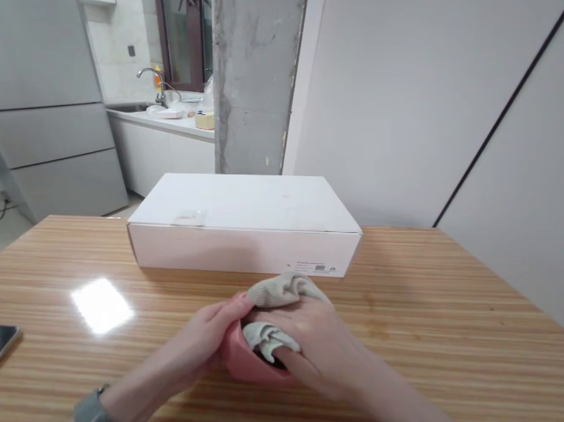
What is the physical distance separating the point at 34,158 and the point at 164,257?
4.333 ft

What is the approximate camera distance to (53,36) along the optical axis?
0.815 meters

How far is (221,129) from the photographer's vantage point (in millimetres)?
777

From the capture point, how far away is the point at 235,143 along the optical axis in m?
0.780

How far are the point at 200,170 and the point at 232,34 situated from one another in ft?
2.724

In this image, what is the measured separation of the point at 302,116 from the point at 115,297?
0.655 meters

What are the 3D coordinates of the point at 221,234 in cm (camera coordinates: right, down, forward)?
(-9.3, 4.7, 40.9)

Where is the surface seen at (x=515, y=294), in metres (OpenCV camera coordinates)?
(0.349, 0.162, 0.543)

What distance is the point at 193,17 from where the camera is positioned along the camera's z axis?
1326mm

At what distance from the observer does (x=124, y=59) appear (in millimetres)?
1806

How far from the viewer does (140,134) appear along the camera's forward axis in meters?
1.297

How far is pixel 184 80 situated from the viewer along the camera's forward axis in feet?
6.114

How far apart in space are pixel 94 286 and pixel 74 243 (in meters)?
0.163

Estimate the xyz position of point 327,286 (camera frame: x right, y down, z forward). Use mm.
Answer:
(64, 152, 481)

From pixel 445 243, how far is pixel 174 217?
0.539 m

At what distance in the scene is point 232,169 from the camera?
2.804 feet

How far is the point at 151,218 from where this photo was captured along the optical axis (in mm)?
392
